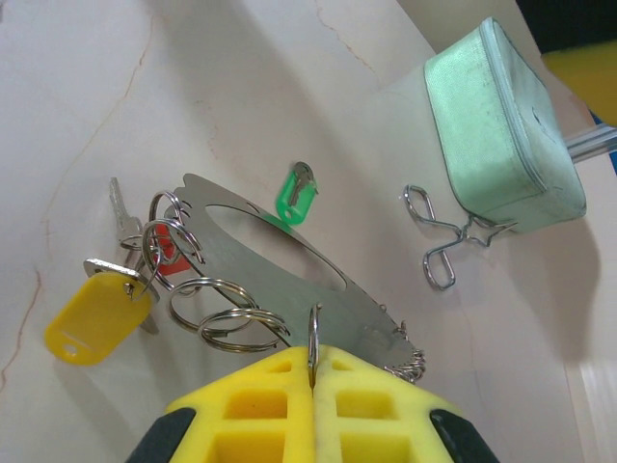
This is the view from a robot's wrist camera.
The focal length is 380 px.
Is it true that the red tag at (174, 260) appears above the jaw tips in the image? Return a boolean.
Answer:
True
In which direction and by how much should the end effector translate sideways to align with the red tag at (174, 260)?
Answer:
Left 5.3 cm
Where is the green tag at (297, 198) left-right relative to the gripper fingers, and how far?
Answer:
Left 0.9 cm
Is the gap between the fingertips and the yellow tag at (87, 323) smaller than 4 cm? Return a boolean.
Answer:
False
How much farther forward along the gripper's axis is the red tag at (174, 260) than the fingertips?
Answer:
5.7 cm
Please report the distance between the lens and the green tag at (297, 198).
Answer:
24.8 cm
